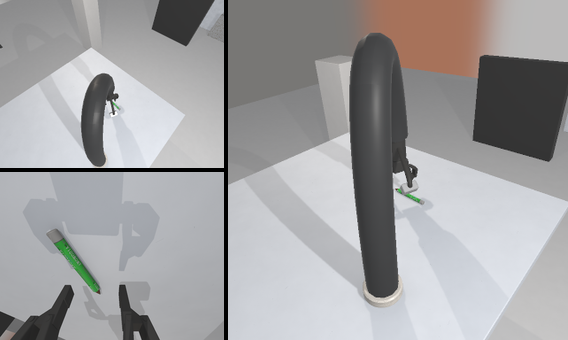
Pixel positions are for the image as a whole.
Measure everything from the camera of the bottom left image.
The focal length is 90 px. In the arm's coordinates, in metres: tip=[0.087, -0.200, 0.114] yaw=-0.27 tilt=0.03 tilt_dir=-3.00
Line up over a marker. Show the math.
Marker: pixel (72, 259)
Spot straight below the gripper: (98, 274)
Error right in the picture ≈ -0.028 m
Error up in the picture ≈ 0.039 m
Picture right, in the arm's axes = (cos(yaw), sin(yaw)) = (cos(-0.27), sin(-0.27)) = (0.964, -0.267)
Picture up, in the arm's axes = (-sin(yaw), cos(yaw)) = (0.267, 0.964)
Move = error right × picture right + error up × picture up = -0.028 × (0.964, -0.267) + 0.039 × (0.267, 0.964) = (-0.017, 0.045) m
New position = tip + move = (0.087, -0.200) + (-0.017, 0.045) = (0.070, -0.155) m
Distance to move = √((-0.017)² + 0.045²) = 0.048 m
Lined up before moving (within 0.02 m)? 0.048 ≥ 0.02, so no
